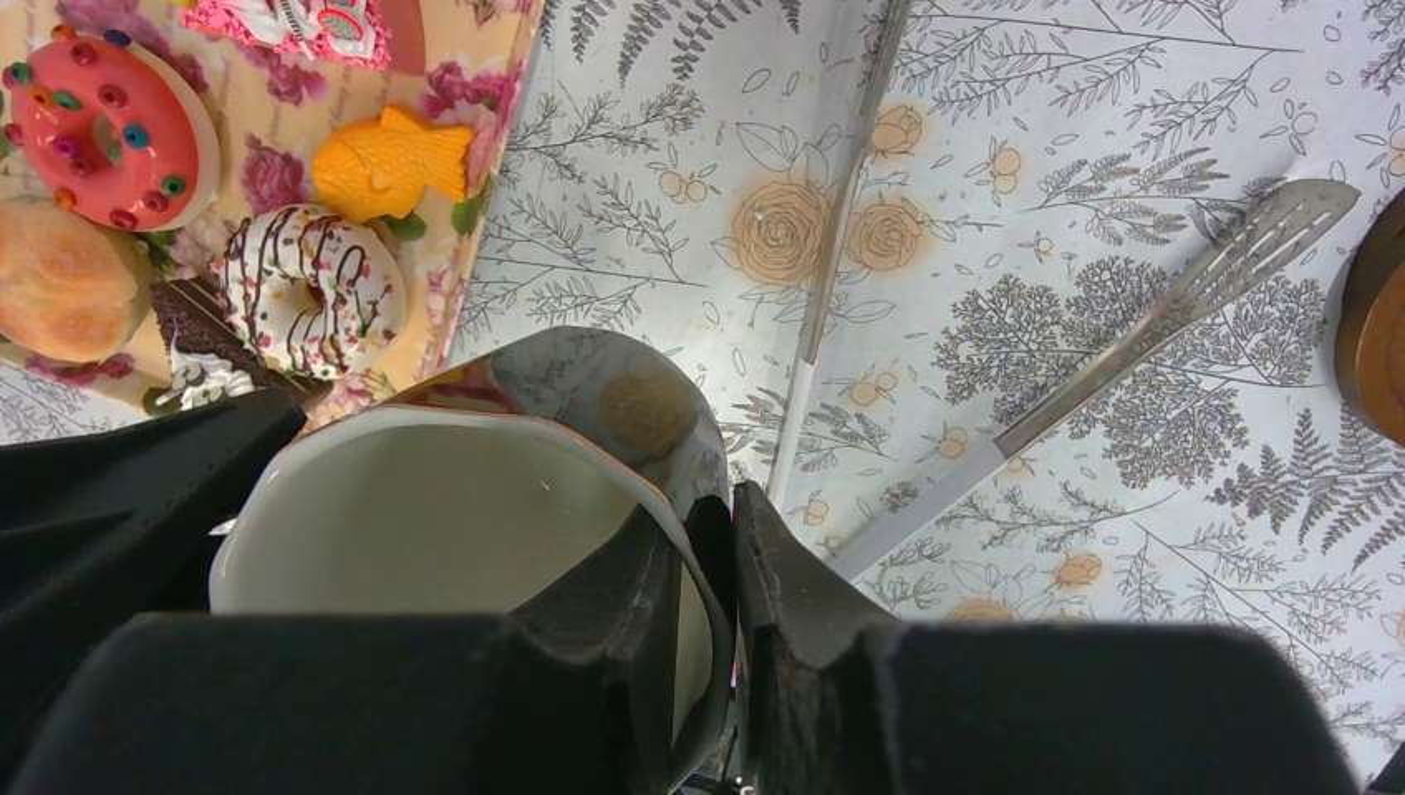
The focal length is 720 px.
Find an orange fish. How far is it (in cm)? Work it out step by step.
Location: (390, 163)
Endpoints: (312, 163), (466, 163)
Size in pixels = 466 − 312 = 154 px
True size ≈ 5.5 cm
Distance from the camera = focal length × true size ÷ size in pixels = 720 × 5.5 ÷ 154 = 25.7 cm
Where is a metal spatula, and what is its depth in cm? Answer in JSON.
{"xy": [1160, 323], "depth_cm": 29.2}
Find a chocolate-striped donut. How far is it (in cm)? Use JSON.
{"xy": [317, 290], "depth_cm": 29.0}
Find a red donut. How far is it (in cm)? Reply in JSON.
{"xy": [103, 125], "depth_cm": 25.5}
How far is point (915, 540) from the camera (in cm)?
33.7
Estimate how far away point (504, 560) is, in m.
0.168
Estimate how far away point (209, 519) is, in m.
0.125
